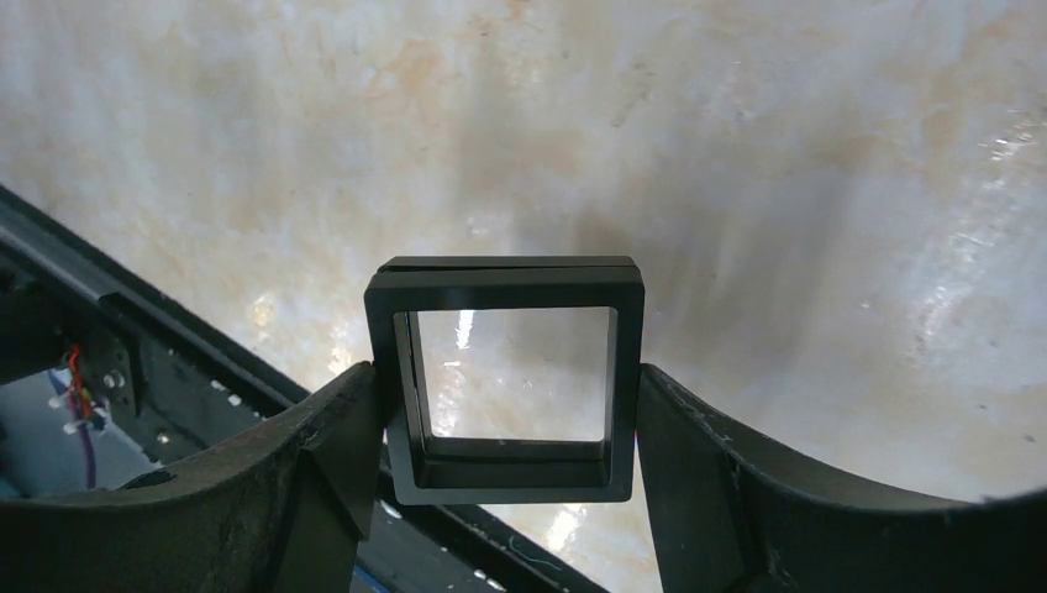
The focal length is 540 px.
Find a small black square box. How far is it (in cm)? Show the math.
Pixel: (448, 470)
Opposite edges: (504, 257), (504, 503)
Size in pixels = 503 - 257 = 246 px
True size ≈ 7.1 cm
Depth = focal length * true size / size in pixels = 540 * 7.1 / 246 = 15.6 cm
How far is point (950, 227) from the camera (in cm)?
13.1
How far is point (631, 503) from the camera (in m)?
0.21
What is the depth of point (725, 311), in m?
0.17
